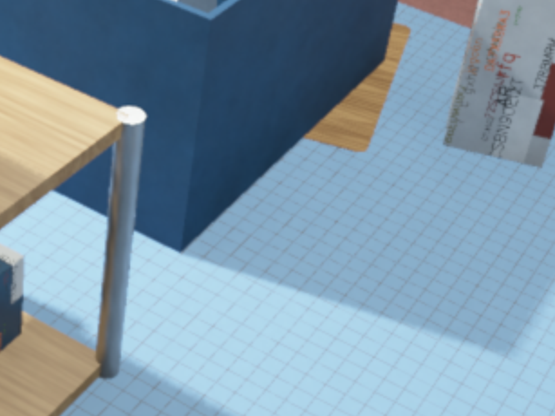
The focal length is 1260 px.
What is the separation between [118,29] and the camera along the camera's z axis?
0.95 m

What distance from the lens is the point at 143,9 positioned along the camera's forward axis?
3.050ft

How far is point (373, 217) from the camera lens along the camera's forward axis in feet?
3.66

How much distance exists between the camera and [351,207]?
1122mm

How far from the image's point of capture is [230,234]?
3.500 feet

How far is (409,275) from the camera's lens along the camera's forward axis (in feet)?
3.48

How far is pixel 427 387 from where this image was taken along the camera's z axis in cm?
95.9

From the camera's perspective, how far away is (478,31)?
3.753ft
